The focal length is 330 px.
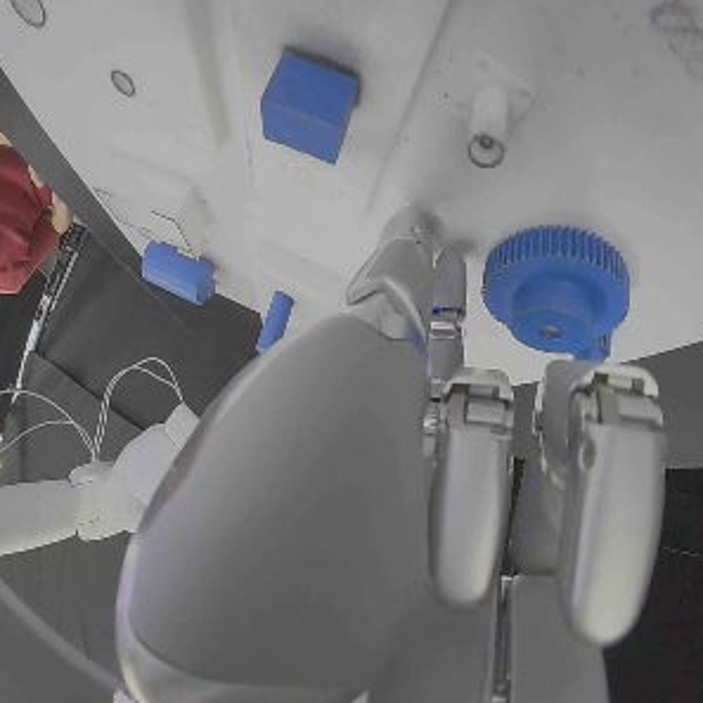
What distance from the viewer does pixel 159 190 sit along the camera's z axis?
0.494ft

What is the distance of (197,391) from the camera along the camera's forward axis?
3.705 feet

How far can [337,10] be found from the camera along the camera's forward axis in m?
0.057

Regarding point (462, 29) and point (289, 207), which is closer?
point (462, 29)

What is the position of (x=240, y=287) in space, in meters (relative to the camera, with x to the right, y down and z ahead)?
(-0.104, -0.048, 0.283)

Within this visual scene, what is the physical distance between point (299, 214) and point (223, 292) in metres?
0.208

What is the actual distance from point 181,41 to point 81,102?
9.0 cm

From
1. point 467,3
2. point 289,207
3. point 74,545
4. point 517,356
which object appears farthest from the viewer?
point 74,545

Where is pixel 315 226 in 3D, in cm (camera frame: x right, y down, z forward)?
(-1.7, -4.8, 14.6)

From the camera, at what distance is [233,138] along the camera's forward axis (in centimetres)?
11.5

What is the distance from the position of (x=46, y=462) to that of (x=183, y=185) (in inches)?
56.86

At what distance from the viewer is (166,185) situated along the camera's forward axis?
151 mm

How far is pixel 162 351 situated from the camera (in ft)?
3.731

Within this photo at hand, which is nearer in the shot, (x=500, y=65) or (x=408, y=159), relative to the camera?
(x=500, y=65)

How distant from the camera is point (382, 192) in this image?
4.64 inches

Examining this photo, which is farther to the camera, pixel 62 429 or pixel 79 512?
pixel 62 429

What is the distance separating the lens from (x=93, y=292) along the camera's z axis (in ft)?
3.815

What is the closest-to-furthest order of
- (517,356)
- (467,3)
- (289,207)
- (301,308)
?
(467,3), (289,207), (517,356), (301,308)

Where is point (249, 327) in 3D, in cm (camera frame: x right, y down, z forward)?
(-15.1, -2.8, 45.5)

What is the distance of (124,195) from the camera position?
0.488 feet

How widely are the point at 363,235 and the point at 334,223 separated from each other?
0.015 m

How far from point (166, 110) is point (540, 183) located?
0.138 meters
